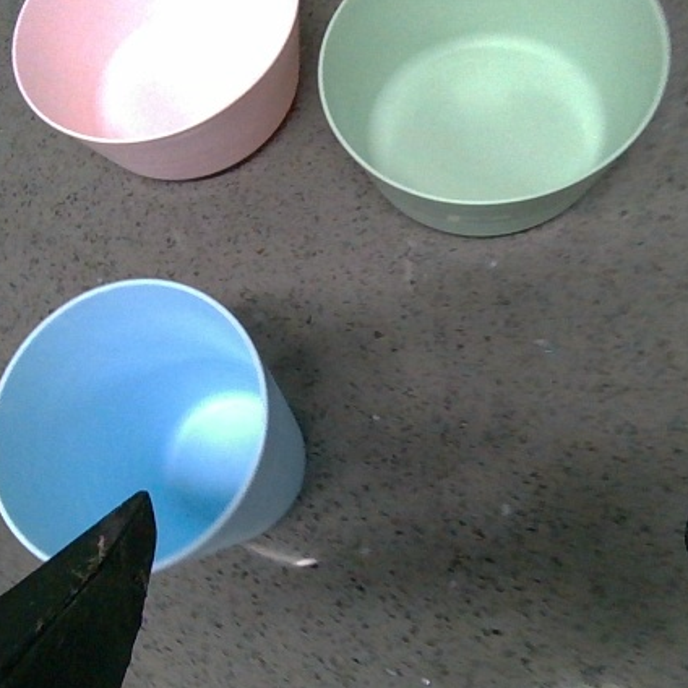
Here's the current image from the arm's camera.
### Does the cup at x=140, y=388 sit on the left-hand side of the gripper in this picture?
yes

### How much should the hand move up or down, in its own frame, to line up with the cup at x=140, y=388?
4.4 cm down

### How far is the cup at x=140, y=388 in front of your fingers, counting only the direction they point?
around 10.4 cm

